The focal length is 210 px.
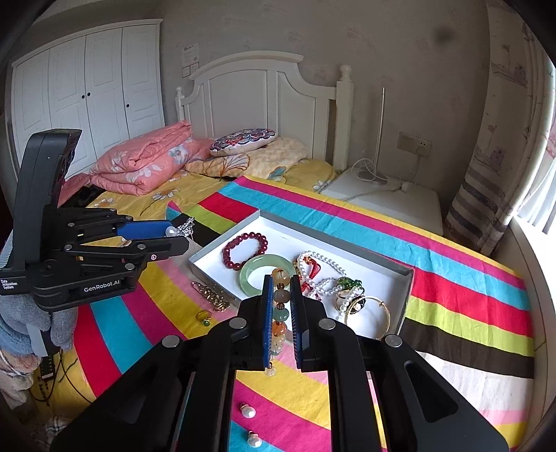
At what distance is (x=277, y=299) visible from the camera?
118mm

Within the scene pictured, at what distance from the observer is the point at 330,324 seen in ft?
0.252

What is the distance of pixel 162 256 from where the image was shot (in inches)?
6.15

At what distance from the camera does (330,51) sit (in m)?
0.812

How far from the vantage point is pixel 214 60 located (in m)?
1.214

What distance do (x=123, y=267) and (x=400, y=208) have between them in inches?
33.86

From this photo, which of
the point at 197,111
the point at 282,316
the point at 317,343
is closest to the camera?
the point at 317,343

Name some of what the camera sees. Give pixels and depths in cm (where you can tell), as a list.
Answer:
- gold ring (203,316)
- striped cloth (452,278): 28.1 cm
- red bead bracelet (245,250)
- multicolour bead bracelet (280,313)
- gold bangle (374,311)
- white nightstand (393,198): 80.6 cm

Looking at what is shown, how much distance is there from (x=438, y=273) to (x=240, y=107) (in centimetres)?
143.9

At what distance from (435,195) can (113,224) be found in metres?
1.163

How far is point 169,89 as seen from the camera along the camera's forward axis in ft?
5.322

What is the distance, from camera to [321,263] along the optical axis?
1.084 ft

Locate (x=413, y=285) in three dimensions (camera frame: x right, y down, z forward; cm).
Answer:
(21.0, 8.8, 28.1)

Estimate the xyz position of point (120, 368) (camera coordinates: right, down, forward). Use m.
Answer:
(-0.206, 0.179, 0.175)

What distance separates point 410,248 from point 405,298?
149 mm

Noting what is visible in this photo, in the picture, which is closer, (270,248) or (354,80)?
(270,248)

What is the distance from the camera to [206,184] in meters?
0.988
